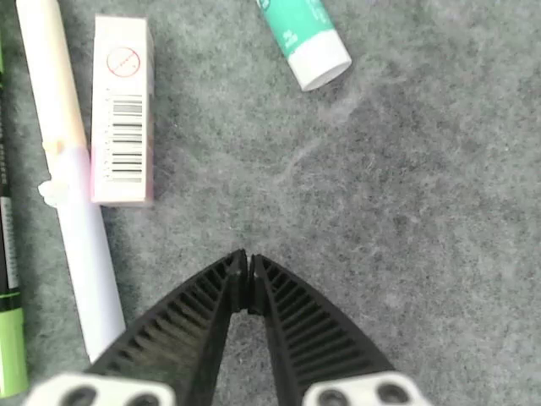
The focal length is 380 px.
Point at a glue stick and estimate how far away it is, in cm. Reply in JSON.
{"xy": [305, 35], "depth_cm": 14.6}
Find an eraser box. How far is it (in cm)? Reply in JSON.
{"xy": [123, 109], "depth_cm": 13.8}
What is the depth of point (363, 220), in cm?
16.2
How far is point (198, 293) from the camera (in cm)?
10.9
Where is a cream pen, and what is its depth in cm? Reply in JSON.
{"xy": [68, 177], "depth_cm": 13.3}
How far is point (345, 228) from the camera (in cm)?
16.1
